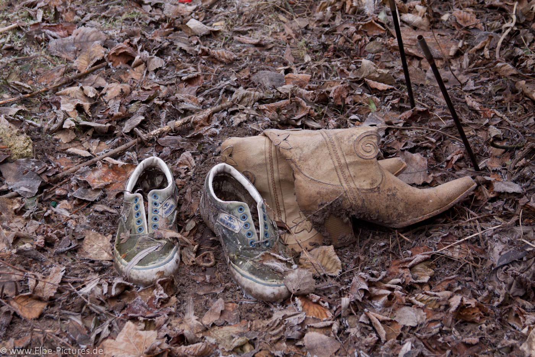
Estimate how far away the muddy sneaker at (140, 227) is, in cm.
160.1
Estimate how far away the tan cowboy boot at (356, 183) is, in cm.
160.1
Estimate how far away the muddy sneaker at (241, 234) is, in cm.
158.1
